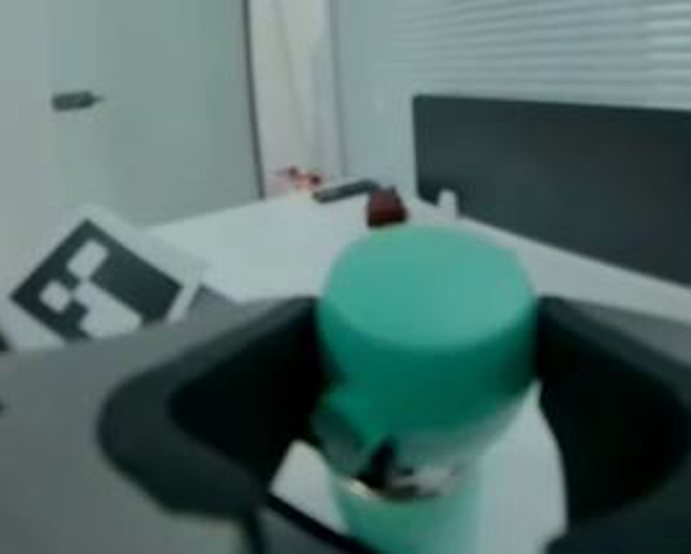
Which is the more faraway one, pixel [370, 180] or pixel [505, 97]?
pixel [370, 180]

How far back from pixel [567, 435] is pixel [245, 240] along the optical axis, in centimeters? Leave out the unit.
69.1

quick q: pixel [227, 84] under 400 cm from the cam?
yep

how far away is pixel [128, 3] from the camera in this shot
Measure in centimeters. Leave out the unit.
136.4

Give me the direct distance from pixel [645, 381] to pixel [567, 435]. Measure in centimeters. Leave out the unit.
4.3

Distance from pixel [505, 97] to pixel [245, 240], in centimeters? Leave out the unit.
56.4

How far off is pixel [645, 381] from whoever took this picture, in centimeters? Leave out the unit.
6.8

